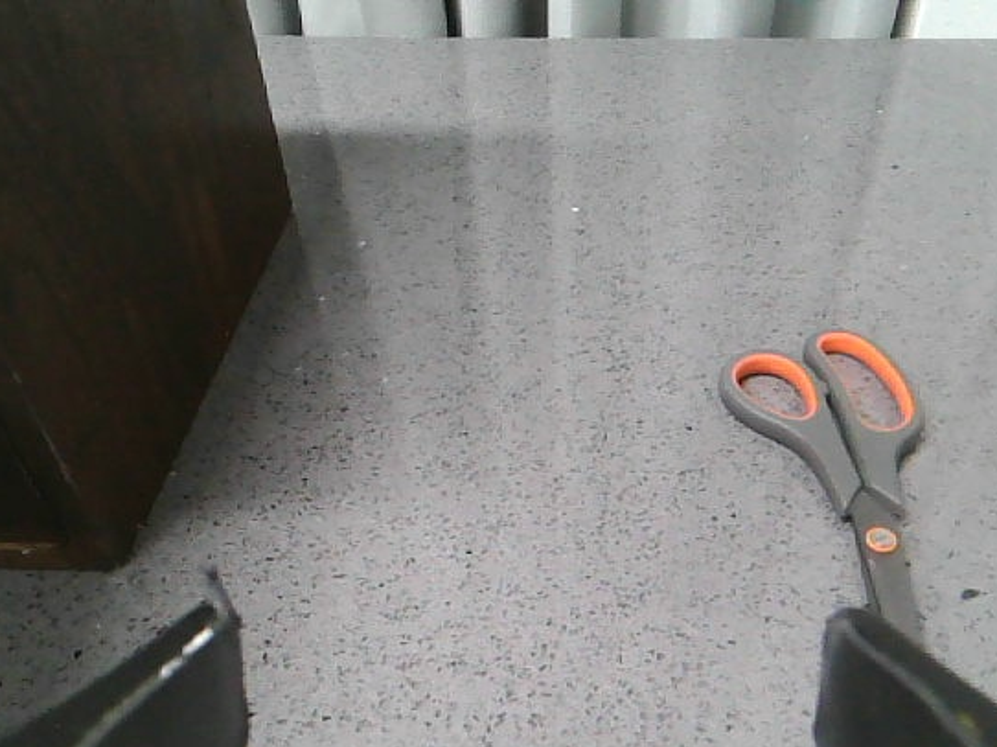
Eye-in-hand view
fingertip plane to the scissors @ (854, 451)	8.9 inches
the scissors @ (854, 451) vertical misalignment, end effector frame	2.5 inches down
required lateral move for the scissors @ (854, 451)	right
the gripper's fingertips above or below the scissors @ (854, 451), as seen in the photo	below
